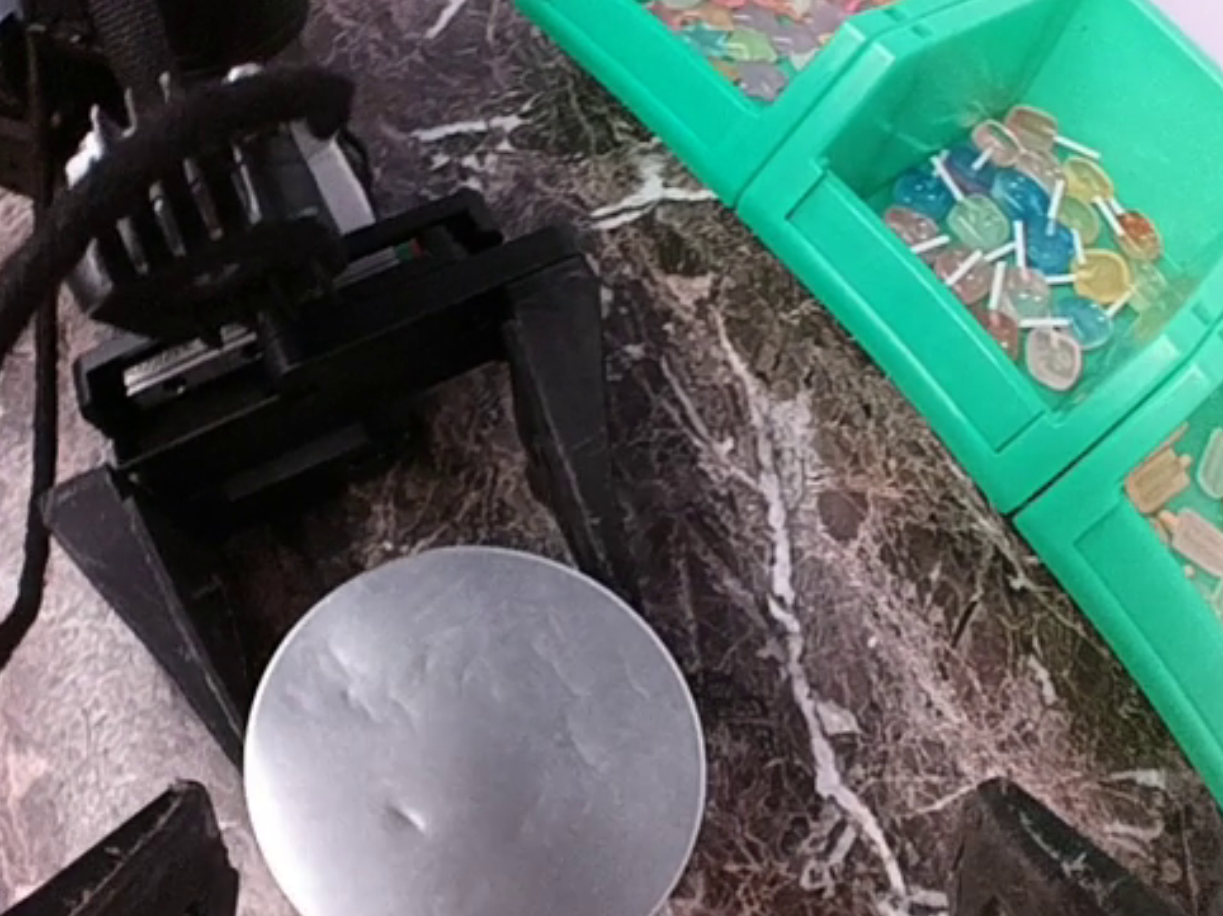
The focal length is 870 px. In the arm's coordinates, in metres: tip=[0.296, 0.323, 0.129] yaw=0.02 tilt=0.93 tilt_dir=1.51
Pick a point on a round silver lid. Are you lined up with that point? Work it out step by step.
Round silver lid: pixel (478, 775)
Spot straight below the gripper: (561, 837)
Error right in the picture ≈ -0.015 m
Error up in the picture ≈ 0.011 m
Picture right, in the arm's axes = (cos(yaw), sin(yaw)) = (cos(0.02), sin(0.02)) = (1.000, 0.020)
Picture up, in the arm's axes = (-sin(yaw), cos(yaw)) = (-0.020, 1.000)
Move = error right × picture right + error up × picture up = -0.015 × (1.000, 0.020) + 0.011 × (-0.020, 1.000) = (-0.015, 0.011) m
Goal = tip + move = (0.296, 0.323) + (-0.015, 0.011) = (0.281, 0.334) m
Length of the move = √((-0.015)² + 0.011²) = 0.019 m
Lined up (within 0.02 m)? 0.019 < 0.02, so yes
